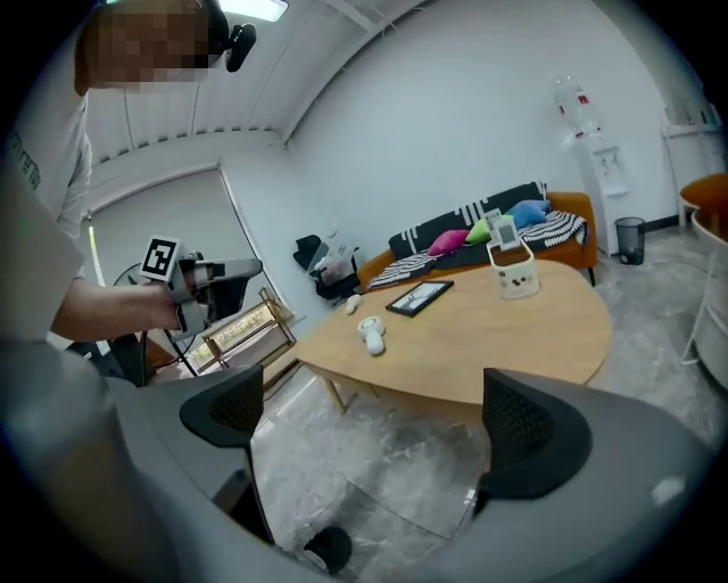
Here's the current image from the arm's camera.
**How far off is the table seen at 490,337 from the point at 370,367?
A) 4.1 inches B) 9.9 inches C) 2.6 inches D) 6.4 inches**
B) 9.9 inches

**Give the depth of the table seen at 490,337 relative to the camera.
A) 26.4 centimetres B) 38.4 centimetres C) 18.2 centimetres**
A) 26.4 centimetres

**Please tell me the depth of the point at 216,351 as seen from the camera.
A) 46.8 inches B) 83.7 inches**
A) 46.8 inches

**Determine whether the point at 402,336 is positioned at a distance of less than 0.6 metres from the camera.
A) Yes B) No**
A) Yes

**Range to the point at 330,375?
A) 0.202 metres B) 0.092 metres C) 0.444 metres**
C) 0.444 metres

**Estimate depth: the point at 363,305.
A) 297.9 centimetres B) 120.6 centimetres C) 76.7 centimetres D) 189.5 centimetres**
C) 76.7 centimetres

